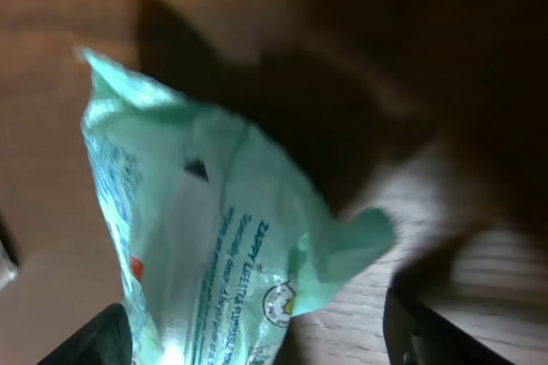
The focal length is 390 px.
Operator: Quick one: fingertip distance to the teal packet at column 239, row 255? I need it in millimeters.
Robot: 31 millimeters.
